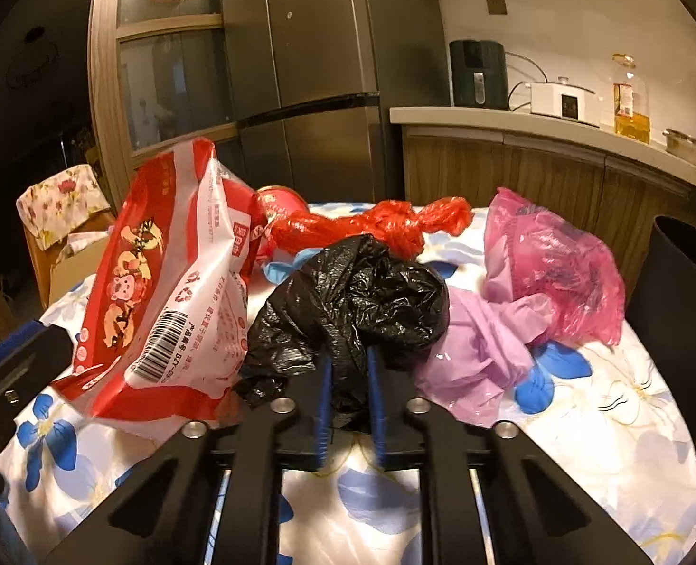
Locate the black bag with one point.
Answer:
(353,301)

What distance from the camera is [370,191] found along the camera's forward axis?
2.780ft

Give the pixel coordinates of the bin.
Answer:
[686, 320]

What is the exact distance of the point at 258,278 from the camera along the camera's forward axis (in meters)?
0.27

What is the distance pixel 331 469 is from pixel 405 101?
3.321ft

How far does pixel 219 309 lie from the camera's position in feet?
0.38

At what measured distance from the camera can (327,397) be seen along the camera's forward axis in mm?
84

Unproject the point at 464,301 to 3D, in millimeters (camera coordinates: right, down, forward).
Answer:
(64, 11, 151)

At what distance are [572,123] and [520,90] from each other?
511 mm

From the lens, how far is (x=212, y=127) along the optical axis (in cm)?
105.9

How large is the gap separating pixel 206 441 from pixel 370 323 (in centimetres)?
7.8

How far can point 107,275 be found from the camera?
12.4cm

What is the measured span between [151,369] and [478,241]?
1.118 feet

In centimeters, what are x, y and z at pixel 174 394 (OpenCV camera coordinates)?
(-7.8, 5.1, 10.6)

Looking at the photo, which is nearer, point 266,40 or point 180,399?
point 180,399

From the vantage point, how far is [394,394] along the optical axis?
8.5cm

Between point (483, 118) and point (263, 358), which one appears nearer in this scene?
point (263, 358)

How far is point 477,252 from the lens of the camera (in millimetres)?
292

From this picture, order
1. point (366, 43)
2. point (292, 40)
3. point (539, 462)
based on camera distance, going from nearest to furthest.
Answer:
point (539, 462)
point (366, 43)
point (292, 40)
